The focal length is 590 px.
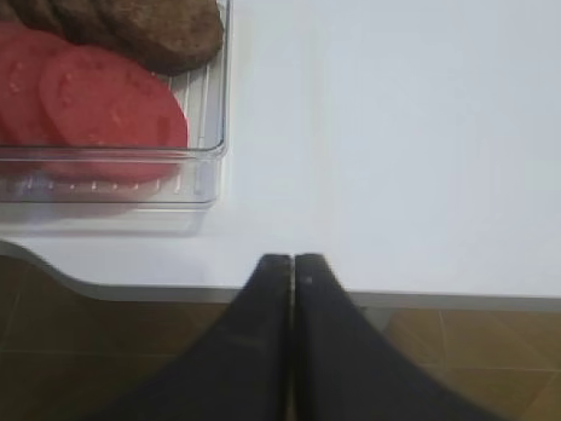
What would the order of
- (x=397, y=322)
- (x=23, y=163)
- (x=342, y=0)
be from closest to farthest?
(x=23, y=163) → (x=342, y=0) → (x=397, y=322)

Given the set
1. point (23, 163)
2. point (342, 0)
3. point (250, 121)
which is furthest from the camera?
point (342, 0)

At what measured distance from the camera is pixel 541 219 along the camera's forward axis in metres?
0.336

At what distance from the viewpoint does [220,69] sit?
375 mm

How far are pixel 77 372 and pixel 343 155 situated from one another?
87.1 cm

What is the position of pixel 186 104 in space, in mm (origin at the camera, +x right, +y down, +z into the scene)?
(-58, -66, 364)

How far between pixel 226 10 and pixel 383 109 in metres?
0.125

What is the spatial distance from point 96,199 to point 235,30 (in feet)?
0.544

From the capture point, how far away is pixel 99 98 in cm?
30.9

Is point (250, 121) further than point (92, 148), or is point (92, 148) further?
point (250, 121)

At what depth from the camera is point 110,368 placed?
3.499 ft

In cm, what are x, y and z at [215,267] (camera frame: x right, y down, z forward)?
(-3.3, 2.9, 30.5)

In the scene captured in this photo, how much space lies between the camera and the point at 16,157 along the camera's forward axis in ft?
0.898

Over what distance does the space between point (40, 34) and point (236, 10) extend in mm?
152

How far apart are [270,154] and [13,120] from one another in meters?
0.137

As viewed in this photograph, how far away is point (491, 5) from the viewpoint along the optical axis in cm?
44.3

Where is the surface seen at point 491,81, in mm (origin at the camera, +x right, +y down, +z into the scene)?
(144, -88, 396)

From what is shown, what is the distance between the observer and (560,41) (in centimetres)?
42.2

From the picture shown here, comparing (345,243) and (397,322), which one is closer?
(345,243)

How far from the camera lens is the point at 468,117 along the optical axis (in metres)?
0.376

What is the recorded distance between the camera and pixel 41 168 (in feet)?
0.940

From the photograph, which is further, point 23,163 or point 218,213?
point 218,213

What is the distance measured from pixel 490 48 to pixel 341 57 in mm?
110
